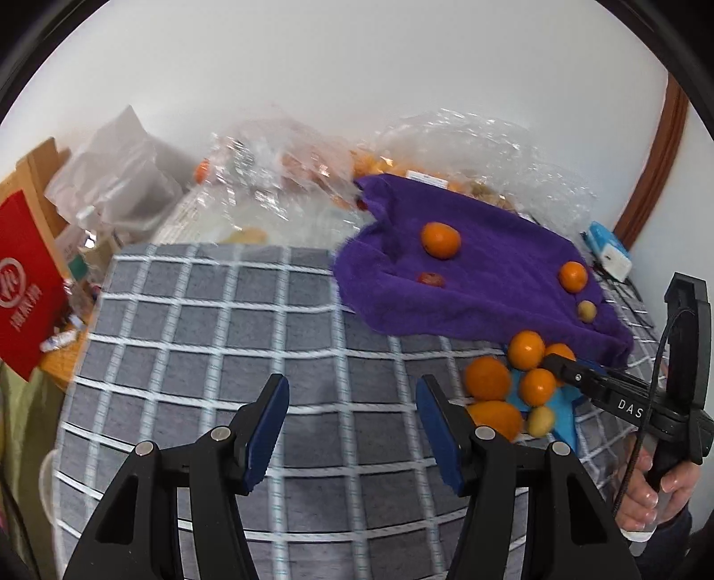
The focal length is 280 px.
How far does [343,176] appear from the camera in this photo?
27.8cm

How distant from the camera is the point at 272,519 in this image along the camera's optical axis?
110mm

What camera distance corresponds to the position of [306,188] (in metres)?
0.273

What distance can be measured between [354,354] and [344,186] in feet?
0.603

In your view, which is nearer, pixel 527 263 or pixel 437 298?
pixel 437 298

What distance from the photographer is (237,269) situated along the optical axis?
211 mm

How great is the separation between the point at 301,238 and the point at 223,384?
0.159 metres

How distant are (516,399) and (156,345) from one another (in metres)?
0.277

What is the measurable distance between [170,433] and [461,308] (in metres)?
0.214

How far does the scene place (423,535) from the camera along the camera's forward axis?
11.2 cm

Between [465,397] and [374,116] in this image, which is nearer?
[465,397]

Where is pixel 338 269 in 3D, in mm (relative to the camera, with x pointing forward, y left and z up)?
(180, 9, 26)

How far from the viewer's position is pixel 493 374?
0.166 metres

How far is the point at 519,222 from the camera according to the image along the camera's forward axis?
33.2 centimetres

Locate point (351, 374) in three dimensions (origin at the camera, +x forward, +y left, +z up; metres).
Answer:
(0.177, 0.001, -0.043)

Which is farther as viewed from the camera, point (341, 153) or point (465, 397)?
point (341, 153)

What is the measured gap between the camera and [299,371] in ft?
0.568

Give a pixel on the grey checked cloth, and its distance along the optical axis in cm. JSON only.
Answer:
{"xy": [201, 321], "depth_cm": 18.0}
